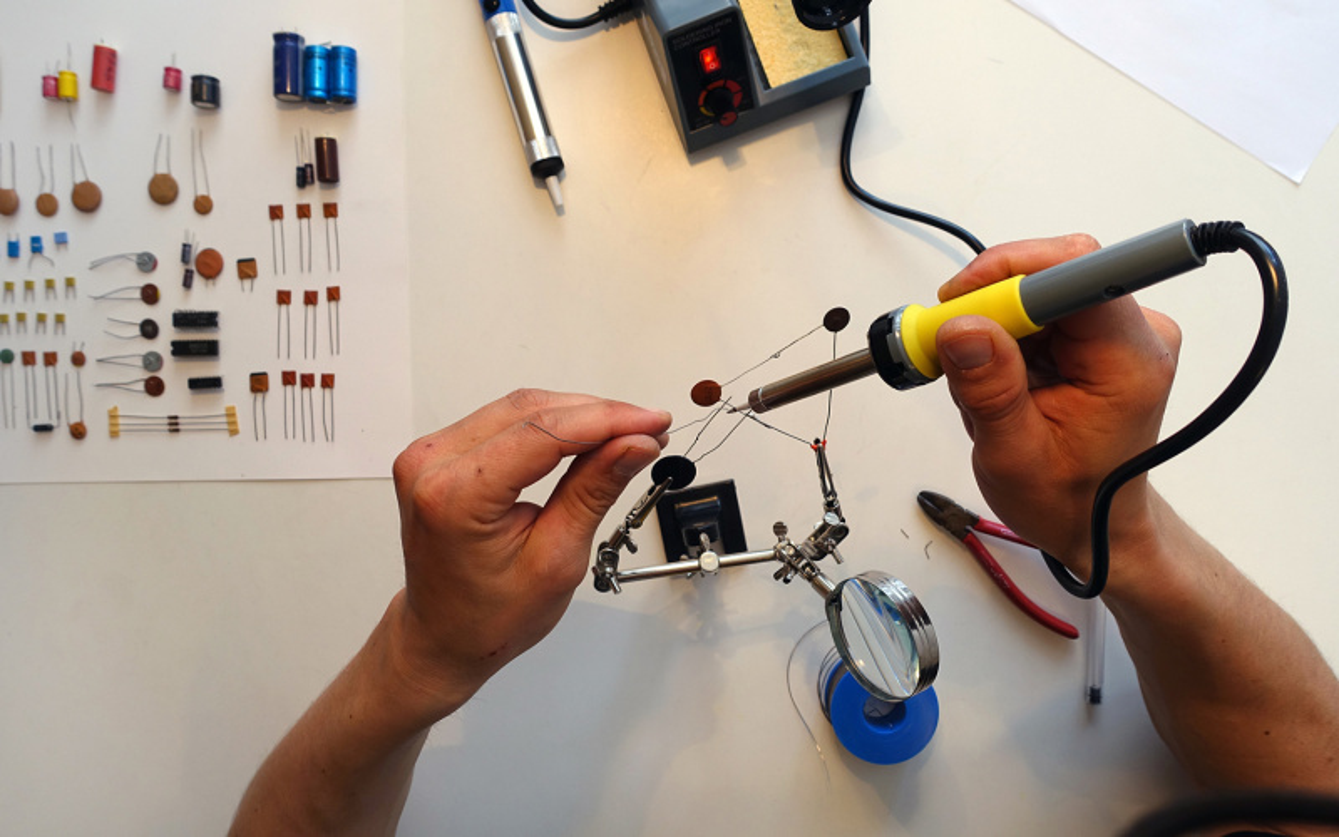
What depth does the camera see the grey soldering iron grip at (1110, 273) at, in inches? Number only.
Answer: 12.6
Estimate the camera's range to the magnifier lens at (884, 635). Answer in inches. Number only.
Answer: 17.6
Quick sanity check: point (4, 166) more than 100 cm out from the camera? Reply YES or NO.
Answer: NO
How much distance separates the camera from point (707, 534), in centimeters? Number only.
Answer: 53.5
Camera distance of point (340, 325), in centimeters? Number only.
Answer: 58.1
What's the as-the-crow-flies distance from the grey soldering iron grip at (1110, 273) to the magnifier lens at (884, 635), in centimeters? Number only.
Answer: 21.1
